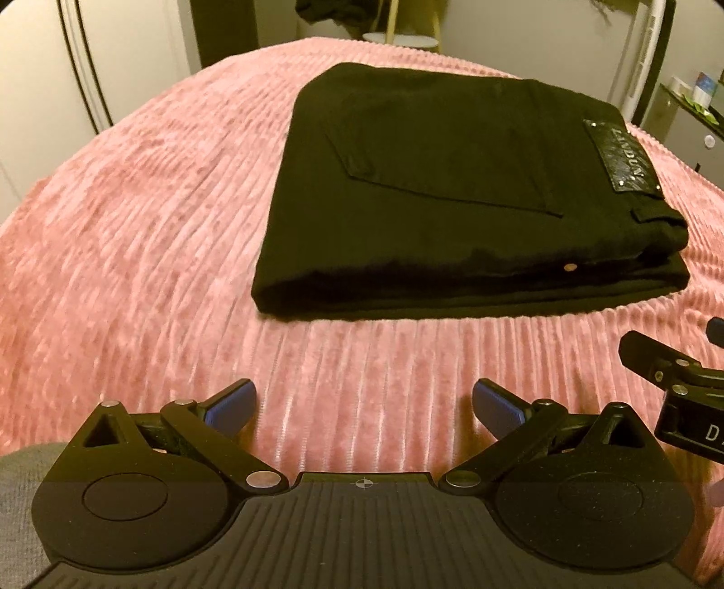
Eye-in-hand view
how much farther is the surface at column 245, row 19 compared to the surface at column 492, row 422
(Unit: millimeters)
1625 mm
how much further back is the surface at column 345, row 19 compared to the surface at column 414, row 67
(Unit: millimeters)
876 mm
Please compute the straight-line distance between the surface at column 492, row 422 and the surface at column 345, row 19. (Unit: millimeters)
1900 mm
How far away does the surface at column 155, row 83 sit from the point where this was shot? (Unit: millimeters)
954 mm
